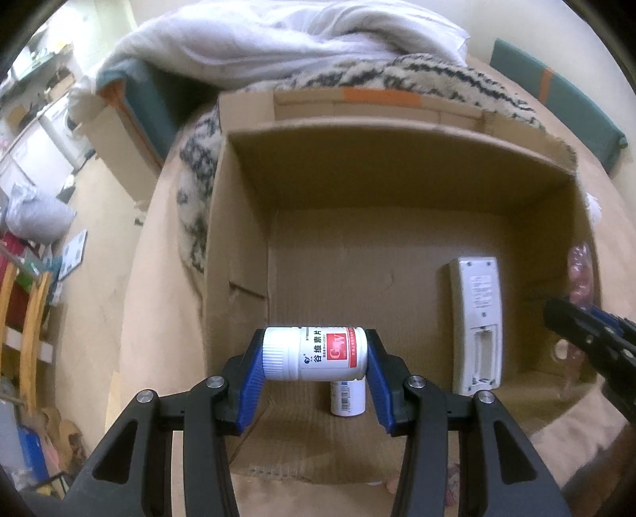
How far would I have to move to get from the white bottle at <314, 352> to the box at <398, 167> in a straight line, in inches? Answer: 5.2 inches
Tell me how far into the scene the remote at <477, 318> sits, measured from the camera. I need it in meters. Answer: 0.172 meters
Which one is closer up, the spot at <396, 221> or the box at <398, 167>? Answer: the box at <398, 167>
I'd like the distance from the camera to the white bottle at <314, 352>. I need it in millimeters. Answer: 102 millimeters
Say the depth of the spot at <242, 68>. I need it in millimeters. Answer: 317 millimeters
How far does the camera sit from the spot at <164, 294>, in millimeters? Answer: 230 millimeters
